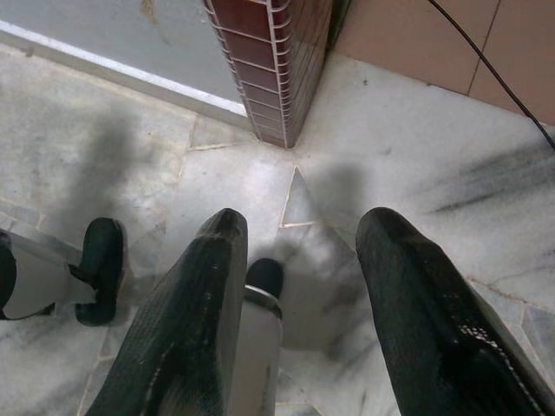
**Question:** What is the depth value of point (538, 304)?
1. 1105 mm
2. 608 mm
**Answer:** 2.

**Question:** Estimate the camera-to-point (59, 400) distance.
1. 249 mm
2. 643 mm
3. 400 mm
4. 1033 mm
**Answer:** 2.

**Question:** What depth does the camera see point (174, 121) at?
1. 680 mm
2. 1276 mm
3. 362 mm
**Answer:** 1.

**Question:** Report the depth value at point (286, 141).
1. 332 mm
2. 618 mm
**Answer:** 2.

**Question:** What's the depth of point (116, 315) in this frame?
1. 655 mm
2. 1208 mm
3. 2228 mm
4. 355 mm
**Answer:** 1.

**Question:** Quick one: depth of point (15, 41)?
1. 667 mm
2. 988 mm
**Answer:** 1.

